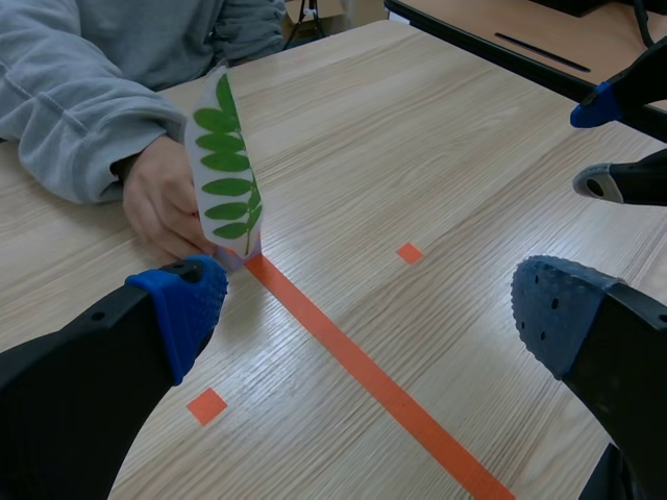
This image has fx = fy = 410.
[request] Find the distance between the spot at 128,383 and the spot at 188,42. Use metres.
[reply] 0.654
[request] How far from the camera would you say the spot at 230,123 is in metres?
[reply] 0.256
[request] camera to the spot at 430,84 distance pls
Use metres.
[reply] 0.576
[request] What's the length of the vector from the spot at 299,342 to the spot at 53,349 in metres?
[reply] 0.262
